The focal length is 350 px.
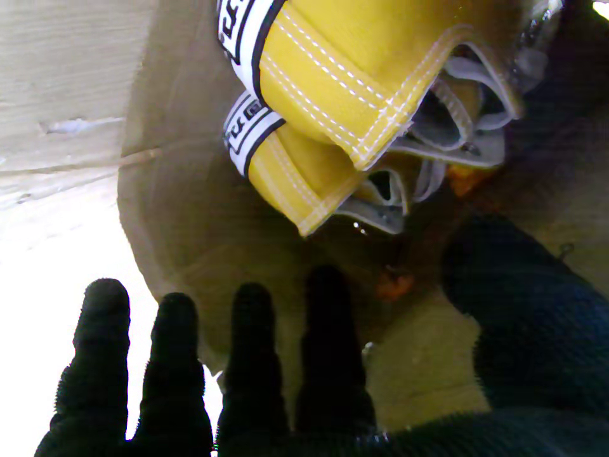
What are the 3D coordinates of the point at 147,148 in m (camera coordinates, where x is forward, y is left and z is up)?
(0.152, 0.072, 0.037)

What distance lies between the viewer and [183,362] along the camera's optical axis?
112 millimetres

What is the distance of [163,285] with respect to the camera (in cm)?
16.0

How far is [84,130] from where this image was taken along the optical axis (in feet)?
0.396

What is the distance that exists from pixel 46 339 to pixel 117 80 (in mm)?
249

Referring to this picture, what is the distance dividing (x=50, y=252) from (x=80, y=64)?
0.374 ft

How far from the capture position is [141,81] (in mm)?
121

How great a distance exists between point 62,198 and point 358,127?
0.130 meters

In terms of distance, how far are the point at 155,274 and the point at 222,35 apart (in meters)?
0.109

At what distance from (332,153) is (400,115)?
58 millimetres

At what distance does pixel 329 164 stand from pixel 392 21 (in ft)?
0.210

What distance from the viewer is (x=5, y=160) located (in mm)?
108

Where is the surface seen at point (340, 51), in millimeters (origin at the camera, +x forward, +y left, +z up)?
(93, -9, 46)

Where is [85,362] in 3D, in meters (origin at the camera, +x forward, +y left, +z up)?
(0.098, 0.067, -0.041)

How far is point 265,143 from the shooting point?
15.6cm

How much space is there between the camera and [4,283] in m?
0.164

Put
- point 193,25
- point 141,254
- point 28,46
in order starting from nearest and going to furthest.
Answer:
1. point 28,46
2. point 193,25
3. point 141,254

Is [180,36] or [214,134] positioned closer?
[180,36]

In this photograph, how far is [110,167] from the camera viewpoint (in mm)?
146

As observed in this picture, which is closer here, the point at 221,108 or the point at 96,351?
the point at 96,351

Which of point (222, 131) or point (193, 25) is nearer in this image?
point (193, 25)

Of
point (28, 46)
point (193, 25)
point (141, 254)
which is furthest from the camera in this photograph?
point (141, 254)

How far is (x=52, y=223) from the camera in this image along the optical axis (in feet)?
0.496
